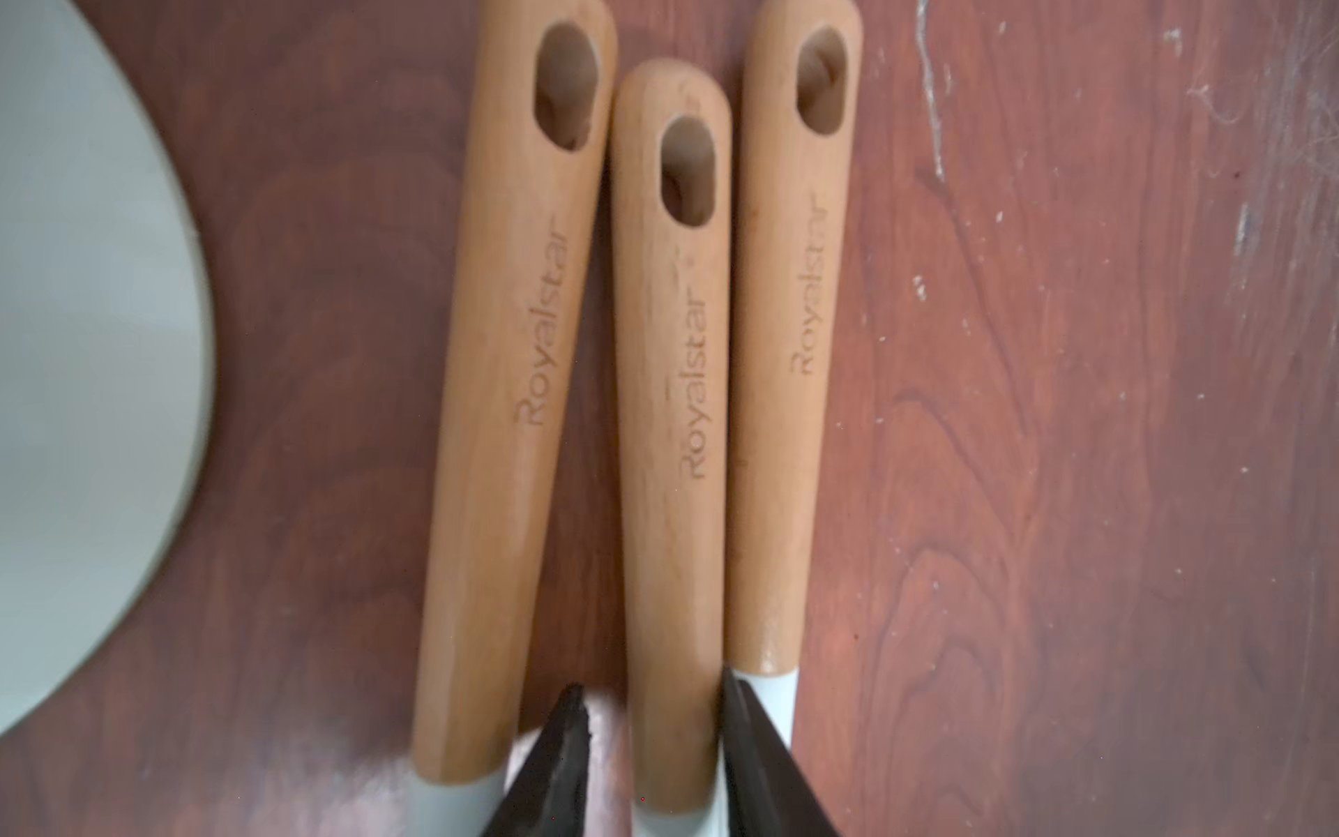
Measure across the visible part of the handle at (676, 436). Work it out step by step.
Actual span ~ 1.8 cm
Edges: (619, 435), (724, 437)
Span in pixels = sqrt((724 - 619)**2 + (437 - 435)**2) = 105 px
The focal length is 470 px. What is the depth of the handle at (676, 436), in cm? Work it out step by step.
Depth = focal length * actual span / span in pixels = 470 * 1.8 / 105 = 8.1 cm
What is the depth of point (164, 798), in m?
0.081
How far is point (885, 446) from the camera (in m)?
0.123
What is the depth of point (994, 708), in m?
0.145
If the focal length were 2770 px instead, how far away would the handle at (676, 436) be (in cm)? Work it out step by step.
Depth = focal length * actual span / span in pixels = 2770 * 1.8 / 105 = 47.5 cm
